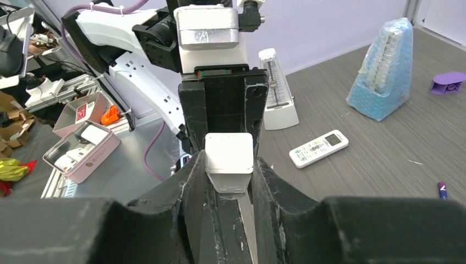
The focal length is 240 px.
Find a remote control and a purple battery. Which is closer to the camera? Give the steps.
Remote control: at (329, 143), depth ≈ 53.9 cm
Purple battery: at (442, 186), depth ≈ 42.6 cm
Comparison: 42.6 < 53.9
Closer to the camera: purple battery
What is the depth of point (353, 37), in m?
0.808
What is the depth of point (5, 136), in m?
2.616
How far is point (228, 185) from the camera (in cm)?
14.9
